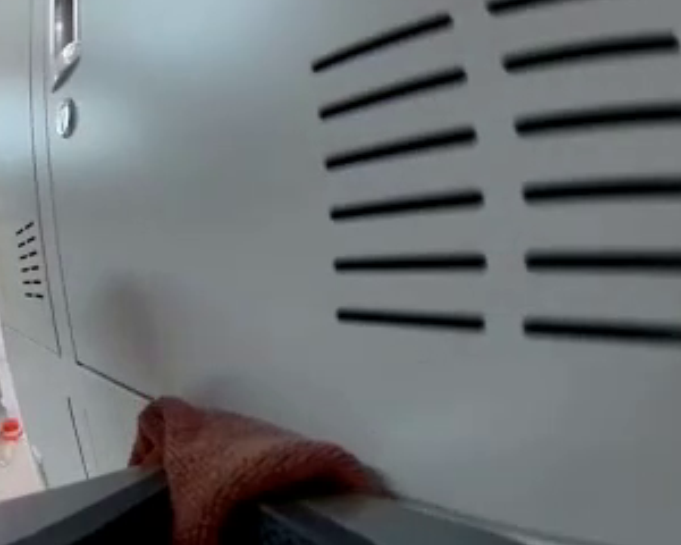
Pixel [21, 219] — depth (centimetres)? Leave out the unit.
19

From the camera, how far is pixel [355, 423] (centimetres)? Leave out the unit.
8

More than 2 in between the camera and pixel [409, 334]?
yes

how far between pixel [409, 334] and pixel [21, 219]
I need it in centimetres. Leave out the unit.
30

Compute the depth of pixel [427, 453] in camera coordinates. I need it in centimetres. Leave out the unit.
8

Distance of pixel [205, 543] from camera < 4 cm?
no

